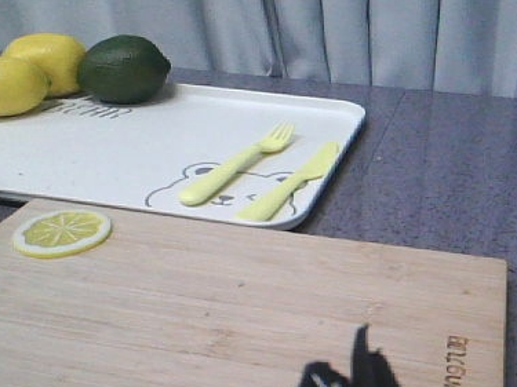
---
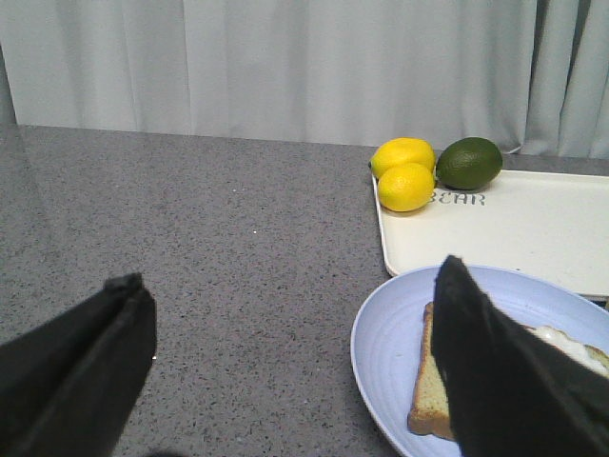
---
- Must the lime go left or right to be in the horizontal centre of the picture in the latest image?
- Left
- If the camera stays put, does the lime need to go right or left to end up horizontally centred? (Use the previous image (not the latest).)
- Right
